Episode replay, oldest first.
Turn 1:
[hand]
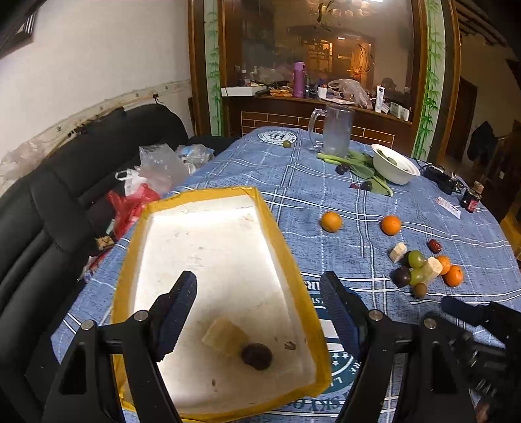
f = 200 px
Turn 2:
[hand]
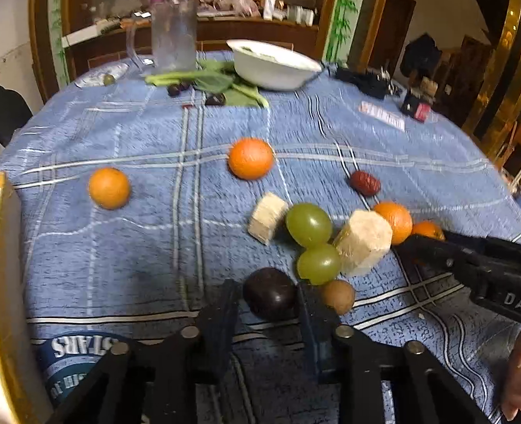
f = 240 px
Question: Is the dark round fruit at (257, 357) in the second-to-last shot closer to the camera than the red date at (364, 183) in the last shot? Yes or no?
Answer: Yes

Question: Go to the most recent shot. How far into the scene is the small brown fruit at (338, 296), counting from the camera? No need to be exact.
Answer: ~0.11 m

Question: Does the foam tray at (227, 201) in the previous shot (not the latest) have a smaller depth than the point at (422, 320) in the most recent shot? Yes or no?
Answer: No

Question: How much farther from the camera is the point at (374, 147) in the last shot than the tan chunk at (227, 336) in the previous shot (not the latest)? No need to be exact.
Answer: 0.08 m

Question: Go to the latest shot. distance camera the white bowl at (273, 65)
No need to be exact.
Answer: ~0.28 m

